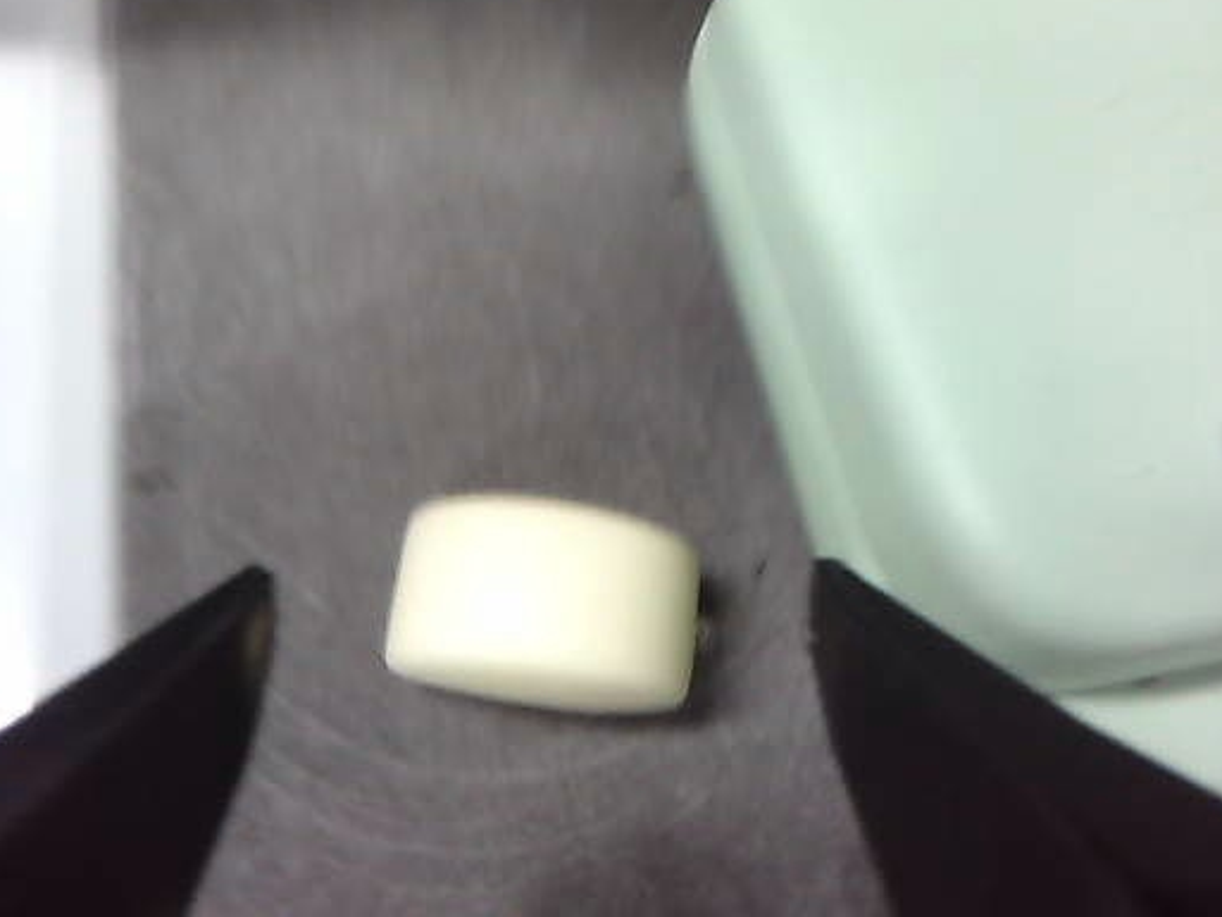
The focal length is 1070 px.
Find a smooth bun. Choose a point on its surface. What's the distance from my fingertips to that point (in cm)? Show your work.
Where the fingertips would meet: at (549, 599), depth: about 12.3 cm
Smooth bun: at (544, 606), depth: about 20.5 cm
Ahead = object depth - fingertip depth = 20.5 - 12.3 = 8.2 cm
Right of the fingertips: about 0.0 cm
Down from the fingertips: about 2.1 cm
Total distance = sqrt(ahead^2 + right^2 + down^2) = sqrt(8.2^2 + 0.0^2 + 2.1^2) = 8.5 cm
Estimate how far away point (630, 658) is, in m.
0.21
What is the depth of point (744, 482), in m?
0.26
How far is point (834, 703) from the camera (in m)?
0.11
